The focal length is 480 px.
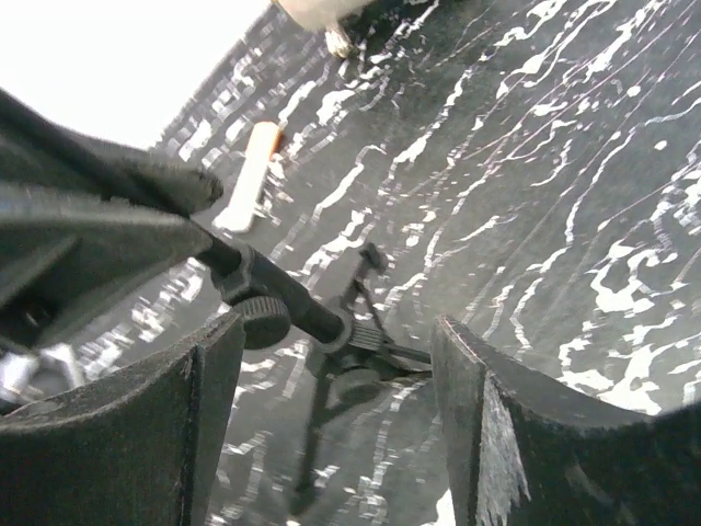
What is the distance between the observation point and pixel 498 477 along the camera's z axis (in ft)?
0.268

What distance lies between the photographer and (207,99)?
1.963ft

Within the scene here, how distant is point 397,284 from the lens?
32.7 centimetres

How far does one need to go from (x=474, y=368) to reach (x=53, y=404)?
0.077 metres

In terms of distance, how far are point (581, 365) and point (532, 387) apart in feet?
0.605

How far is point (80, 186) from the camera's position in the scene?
0.131 meters

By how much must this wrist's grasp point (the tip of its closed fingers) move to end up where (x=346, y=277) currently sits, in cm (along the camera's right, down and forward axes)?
(0.3, -0.8, 19.8)

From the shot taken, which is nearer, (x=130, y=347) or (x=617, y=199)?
(x=617, y=199)

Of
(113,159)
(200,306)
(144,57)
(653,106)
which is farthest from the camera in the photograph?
(144,57)

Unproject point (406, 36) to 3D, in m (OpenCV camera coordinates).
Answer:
(0.054, -0.216, 0.453)

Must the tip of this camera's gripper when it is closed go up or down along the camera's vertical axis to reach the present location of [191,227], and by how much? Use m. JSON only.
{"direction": "up", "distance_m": 0.029}

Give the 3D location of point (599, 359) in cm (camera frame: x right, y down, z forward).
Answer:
(12.9, 5.0, 24.1)

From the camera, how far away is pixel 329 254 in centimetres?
37.2

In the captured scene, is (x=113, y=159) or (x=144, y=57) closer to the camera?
(x=113, y=159)

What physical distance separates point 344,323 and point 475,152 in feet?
0.625

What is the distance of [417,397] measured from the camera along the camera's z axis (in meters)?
0.281

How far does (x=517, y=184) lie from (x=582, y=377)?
13.4 centimetres

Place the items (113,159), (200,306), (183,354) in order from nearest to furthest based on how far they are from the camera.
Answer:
(183,354) < (113,159) < (200,306)

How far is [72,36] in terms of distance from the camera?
0.547 meters

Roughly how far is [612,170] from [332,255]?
0.200m

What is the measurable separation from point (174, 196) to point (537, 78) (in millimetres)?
304

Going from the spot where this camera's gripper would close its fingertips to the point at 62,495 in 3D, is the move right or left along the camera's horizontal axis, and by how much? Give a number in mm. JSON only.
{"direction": "left", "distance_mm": 31}

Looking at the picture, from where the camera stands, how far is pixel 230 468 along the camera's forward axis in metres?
0.325

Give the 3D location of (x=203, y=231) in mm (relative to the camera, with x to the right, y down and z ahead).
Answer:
(-42, -9, 135)

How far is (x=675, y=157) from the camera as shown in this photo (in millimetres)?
270

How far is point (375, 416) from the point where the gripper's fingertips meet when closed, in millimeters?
161

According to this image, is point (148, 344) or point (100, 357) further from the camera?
point (100, 357)
